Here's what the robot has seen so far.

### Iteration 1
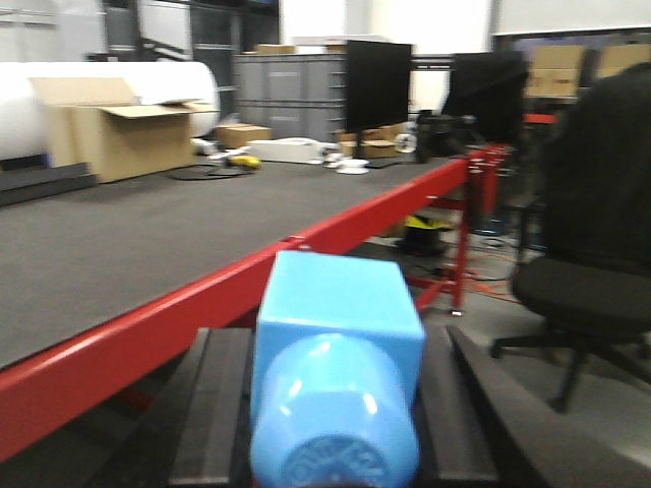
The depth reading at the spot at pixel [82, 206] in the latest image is 1.40 meters.
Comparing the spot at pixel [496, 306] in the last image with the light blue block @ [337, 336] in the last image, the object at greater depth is the spot at pixel [496, 306] in the last image.

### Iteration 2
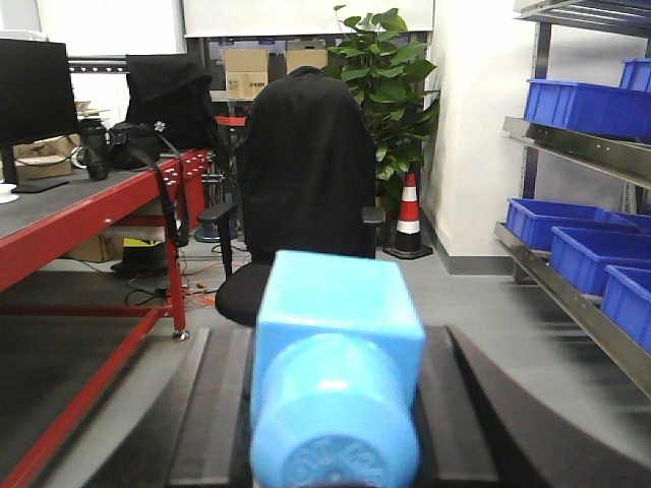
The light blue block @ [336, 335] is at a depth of 0.08 meters.
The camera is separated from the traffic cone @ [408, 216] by 3.02 meters.
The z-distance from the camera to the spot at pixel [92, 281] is 2.81 meters.
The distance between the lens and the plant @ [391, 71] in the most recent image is 2.72 meters.
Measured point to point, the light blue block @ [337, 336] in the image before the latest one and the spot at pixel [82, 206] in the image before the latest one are 1.47 meters apart.
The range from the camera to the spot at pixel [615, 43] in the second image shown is 2.39 meters.
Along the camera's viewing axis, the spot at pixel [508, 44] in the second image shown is 2.46 meters out.
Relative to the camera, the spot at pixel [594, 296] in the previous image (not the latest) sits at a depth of 1.72 meters.
